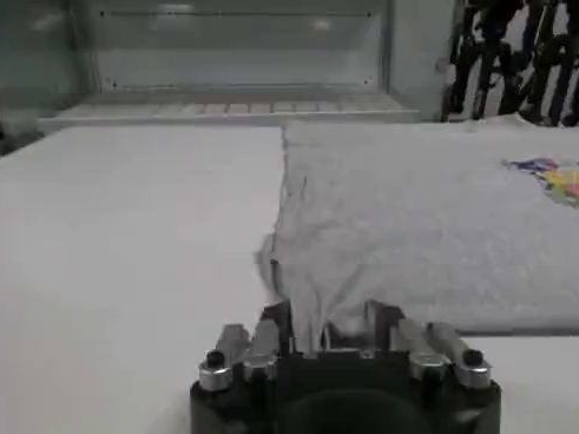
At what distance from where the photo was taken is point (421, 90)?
0.954 meters

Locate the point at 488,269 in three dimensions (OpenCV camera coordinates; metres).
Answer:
(0.136, 0.036, 0.258)

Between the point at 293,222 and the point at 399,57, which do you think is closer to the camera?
the point at 293,222

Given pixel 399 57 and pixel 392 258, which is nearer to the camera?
pixel 392 258

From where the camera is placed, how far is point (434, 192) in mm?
376

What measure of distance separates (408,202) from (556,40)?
101.6 cm

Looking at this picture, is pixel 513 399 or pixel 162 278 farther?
pixel 162 278

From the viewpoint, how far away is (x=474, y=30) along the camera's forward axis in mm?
1087

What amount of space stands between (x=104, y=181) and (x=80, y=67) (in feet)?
3.185

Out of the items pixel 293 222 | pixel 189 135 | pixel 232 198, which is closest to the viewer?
pixel 293 222

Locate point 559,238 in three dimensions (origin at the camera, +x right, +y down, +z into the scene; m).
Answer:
(0.212, 0.017, 0.292)

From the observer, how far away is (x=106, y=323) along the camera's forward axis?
228mm

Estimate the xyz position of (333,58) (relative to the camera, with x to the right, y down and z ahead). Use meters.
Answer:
(0.142, -0.510, 1.251)

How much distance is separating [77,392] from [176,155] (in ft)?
1.146

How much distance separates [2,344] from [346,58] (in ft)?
4.054

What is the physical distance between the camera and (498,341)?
20.5cm

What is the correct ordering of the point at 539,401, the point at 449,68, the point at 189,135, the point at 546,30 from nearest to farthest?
the point at 539,401 → the point at 189,135 → the point at 449,68 → the point at 546,30

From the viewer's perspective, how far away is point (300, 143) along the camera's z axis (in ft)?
1.734

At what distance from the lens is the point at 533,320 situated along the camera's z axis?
8.41 inches

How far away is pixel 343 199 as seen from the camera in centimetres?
36.3

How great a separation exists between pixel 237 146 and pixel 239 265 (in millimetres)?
280

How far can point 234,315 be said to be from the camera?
0.764 ft

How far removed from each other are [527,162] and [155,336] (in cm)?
45.5
